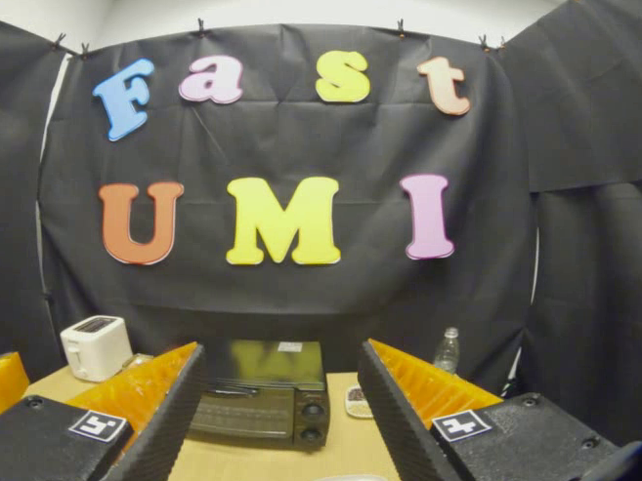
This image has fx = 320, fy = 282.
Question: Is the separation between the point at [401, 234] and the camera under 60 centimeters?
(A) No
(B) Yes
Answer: (A) No

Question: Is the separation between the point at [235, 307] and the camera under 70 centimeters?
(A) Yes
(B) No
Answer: (B) No

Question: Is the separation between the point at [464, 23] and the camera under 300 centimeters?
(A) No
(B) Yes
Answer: (B) Yes

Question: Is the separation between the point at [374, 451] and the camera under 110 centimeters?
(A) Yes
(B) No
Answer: (A) Yes

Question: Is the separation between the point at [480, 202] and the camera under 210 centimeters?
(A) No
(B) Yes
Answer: (B) Yes

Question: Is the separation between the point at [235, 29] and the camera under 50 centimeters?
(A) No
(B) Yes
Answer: (A) No

